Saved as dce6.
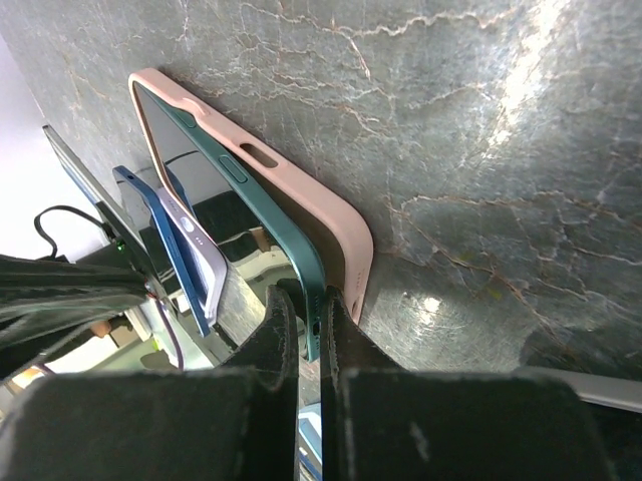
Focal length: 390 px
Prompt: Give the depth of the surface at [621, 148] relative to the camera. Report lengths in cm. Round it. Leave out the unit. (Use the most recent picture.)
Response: 6

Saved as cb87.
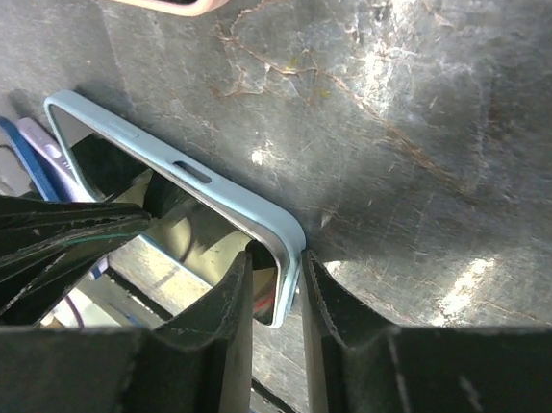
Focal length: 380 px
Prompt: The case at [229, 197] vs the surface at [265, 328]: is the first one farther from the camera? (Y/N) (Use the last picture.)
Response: N

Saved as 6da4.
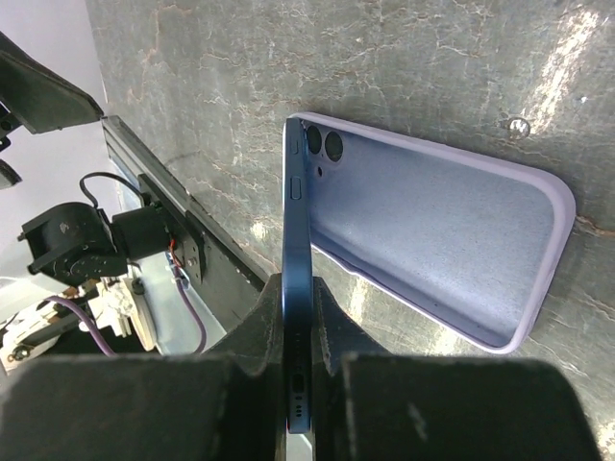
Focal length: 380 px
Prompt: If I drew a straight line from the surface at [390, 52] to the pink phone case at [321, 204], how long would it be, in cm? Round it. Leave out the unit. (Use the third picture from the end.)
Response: 5

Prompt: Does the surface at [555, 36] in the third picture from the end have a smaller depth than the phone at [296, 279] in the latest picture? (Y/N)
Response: Y

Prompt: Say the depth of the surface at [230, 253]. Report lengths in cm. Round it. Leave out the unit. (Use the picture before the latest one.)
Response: 16

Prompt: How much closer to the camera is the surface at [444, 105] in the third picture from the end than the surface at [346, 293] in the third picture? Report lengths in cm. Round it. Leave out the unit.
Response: 16

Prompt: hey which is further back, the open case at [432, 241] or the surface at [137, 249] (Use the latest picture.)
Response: surface at [137, 249]

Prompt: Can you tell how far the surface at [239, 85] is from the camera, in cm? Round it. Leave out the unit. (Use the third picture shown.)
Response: 27

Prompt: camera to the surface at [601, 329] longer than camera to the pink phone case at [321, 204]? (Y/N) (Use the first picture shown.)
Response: N

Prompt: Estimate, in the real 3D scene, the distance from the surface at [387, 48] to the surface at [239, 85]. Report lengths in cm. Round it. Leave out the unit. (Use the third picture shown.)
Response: 14

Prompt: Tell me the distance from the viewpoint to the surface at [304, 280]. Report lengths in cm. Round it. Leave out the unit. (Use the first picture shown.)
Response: 12

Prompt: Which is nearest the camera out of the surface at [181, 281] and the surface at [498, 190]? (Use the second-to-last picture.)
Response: surface at [498, 190]

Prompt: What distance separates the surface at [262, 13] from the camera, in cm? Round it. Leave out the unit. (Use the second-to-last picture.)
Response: 10

